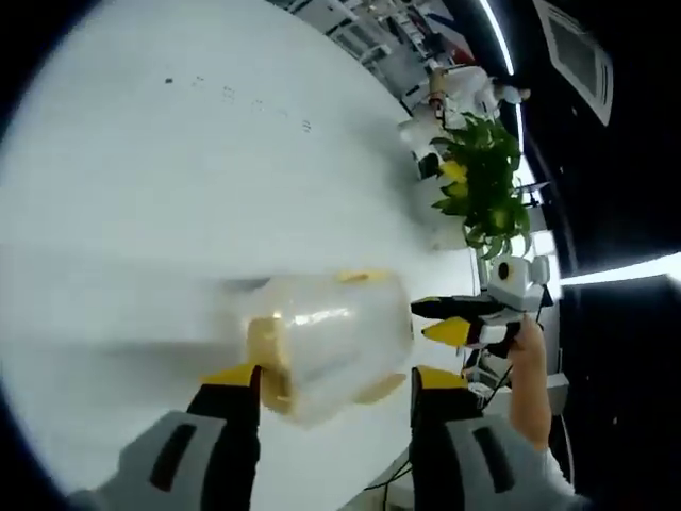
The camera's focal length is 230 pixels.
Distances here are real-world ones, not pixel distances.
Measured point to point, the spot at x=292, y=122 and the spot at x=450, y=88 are 1.084 metres apart.
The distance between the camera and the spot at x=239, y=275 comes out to 0.184 metres.
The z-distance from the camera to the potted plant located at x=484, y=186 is 0.371 metres.
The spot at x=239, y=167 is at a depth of 0.198 metres.
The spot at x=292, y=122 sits 0.266 metres from the camera.
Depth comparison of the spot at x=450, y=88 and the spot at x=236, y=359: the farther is the spot at x=450, y=88.
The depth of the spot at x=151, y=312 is 0.119 metres.
